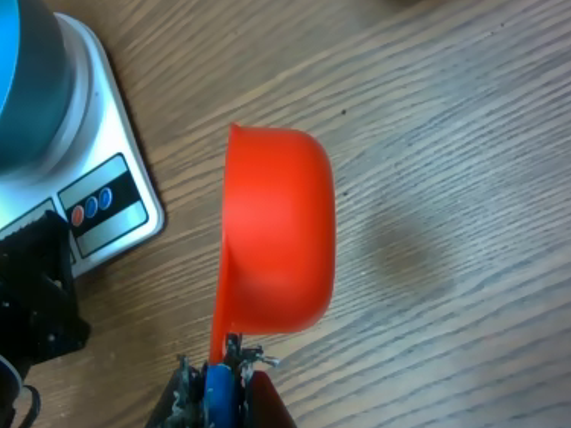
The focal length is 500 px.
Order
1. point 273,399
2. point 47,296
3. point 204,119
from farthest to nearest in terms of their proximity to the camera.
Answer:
point 204,119 > point 47,296 > point 273,399

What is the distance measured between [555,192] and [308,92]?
151mm

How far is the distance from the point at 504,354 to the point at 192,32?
0.29 m

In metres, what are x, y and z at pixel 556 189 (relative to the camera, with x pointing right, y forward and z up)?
(0.138, 0.267, 0.012)

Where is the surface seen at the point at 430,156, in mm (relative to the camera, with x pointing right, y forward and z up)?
(81, 291, 33)

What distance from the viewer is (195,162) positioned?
0.35 meters

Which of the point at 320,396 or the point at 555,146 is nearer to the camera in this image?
the point at 555,146

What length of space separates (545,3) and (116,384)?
0.36m

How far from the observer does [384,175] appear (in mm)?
299

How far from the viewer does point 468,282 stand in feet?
0.91

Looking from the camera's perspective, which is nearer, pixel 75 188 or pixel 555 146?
pixel 555 146

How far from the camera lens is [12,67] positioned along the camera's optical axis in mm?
277

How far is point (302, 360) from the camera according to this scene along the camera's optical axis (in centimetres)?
30.4

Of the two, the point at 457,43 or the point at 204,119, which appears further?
the point at 204,119

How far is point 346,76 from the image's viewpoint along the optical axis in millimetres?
313

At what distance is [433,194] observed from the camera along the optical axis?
0.944 ft

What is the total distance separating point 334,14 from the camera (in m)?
0.32

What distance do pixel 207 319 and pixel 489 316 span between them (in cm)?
17.1

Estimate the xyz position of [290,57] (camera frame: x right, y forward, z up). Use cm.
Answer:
(0.2, 32.9, 10.4)

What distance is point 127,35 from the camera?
1.251 ft

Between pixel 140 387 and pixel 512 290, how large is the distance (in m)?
0.25

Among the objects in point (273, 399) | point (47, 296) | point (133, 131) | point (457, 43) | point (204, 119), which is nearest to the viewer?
point (273, 399)

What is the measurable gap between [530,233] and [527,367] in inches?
2.68
